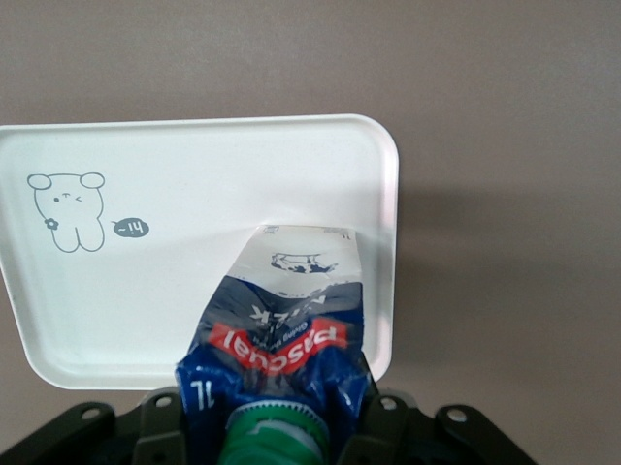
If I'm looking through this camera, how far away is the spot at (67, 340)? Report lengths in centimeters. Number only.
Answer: 32.3
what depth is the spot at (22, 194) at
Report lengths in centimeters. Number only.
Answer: 28.6
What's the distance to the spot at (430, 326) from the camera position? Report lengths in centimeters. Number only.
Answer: 30.7
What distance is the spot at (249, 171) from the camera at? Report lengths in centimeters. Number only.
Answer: 27.4
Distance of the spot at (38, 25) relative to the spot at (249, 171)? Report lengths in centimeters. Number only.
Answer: 17.0
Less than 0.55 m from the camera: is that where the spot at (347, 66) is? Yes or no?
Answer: Yes.
